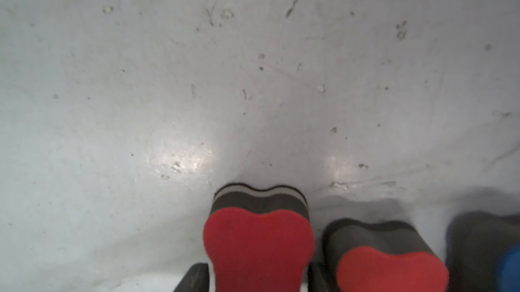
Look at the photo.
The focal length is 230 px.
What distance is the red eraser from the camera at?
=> 81 mm
